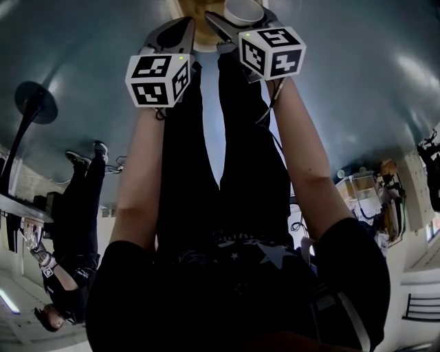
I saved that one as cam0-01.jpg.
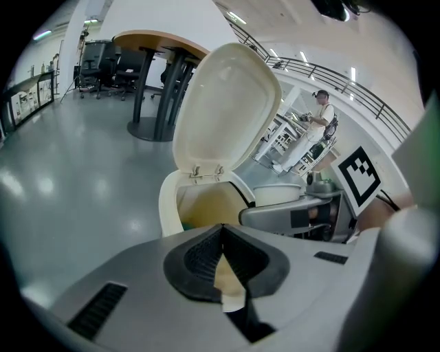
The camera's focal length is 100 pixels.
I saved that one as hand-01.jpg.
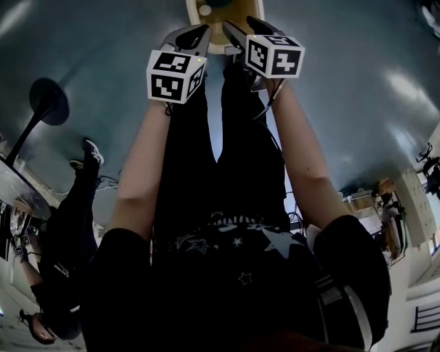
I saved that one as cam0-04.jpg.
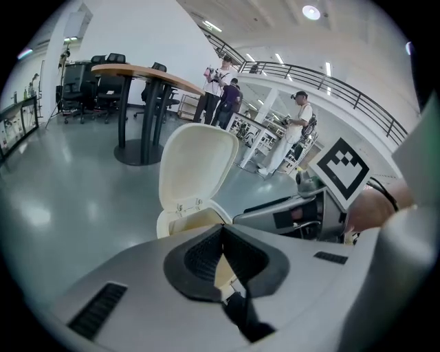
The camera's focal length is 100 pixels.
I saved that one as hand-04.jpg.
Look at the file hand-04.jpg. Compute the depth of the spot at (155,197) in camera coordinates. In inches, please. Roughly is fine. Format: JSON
{"result_in": 26}
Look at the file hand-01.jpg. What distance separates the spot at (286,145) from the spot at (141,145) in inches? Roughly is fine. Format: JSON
{"result_in": 159}
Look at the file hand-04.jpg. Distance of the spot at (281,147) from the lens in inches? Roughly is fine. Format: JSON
{"result_in": 64}
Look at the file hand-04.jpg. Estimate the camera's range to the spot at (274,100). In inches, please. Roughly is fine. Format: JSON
{"result_in": 114}
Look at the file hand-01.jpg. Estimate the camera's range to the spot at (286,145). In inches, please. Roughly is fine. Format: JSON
{"result_in": 129}
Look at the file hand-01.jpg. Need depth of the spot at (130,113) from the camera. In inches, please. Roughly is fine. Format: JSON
{"result_in": 35}
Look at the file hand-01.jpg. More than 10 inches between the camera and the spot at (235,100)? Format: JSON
{"result": false}
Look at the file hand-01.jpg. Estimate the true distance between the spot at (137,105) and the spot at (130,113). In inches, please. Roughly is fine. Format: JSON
{"result_in": 15}
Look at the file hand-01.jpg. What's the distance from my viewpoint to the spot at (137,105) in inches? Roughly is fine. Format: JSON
{"result_in": 28}
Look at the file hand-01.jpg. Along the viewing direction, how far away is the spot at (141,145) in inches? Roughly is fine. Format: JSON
{"result_in": 27}
